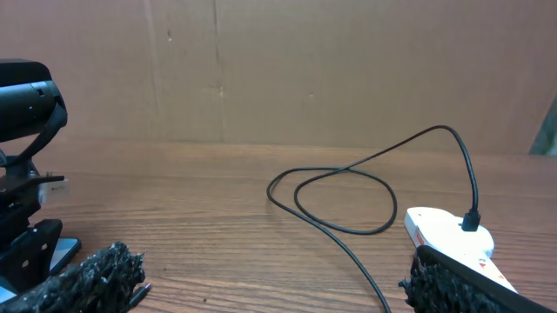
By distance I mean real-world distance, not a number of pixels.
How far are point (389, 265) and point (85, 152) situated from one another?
2.013 ft

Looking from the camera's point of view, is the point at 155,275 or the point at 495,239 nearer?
the point at 155,275

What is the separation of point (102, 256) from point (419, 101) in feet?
2.01

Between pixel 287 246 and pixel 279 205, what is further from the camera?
pixel 279 205

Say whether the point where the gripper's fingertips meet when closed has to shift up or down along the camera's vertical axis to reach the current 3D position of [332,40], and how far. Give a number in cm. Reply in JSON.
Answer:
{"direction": "up", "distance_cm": 25.4}

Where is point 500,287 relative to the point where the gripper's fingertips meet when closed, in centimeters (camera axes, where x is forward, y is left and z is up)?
(-2.9, -5.3, 0.4)

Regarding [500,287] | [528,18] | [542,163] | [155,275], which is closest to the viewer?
[500,287]

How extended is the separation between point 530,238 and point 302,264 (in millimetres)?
305

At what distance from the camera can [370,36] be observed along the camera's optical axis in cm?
52.6

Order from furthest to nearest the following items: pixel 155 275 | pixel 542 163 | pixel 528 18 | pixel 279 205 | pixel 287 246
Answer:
1. pixel 542 163
2. pixel 528 18
3. pixel 279 205
4. pixel 287 246
5. pixel 155 275

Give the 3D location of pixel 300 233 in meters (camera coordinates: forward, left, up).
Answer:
(0.375, -0.033, -0.103)

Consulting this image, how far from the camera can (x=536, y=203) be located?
1.437ft

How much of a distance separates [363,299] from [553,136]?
0.59 metres

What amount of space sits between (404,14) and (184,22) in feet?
1.35

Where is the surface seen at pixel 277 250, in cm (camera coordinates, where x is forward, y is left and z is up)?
(34.7, -0.1, -11.7)

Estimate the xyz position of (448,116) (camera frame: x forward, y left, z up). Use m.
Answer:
(0.577, -0.355, 0.079)

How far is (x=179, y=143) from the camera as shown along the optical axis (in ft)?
2.12

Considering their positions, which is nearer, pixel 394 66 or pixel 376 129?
pixel 394 66

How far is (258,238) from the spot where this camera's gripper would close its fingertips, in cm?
28.1

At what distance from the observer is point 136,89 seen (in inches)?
24.13

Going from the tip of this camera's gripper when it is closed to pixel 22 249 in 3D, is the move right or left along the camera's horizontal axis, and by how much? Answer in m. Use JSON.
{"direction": "left", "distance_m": 0.221}

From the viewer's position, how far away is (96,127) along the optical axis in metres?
0.66

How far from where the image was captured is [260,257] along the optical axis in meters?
0.34

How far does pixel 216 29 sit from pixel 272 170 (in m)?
0.30

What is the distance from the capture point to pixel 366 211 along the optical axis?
16.46 inches

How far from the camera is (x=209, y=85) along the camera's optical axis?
1.954ft

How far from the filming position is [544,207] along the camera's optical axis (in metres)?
0.43
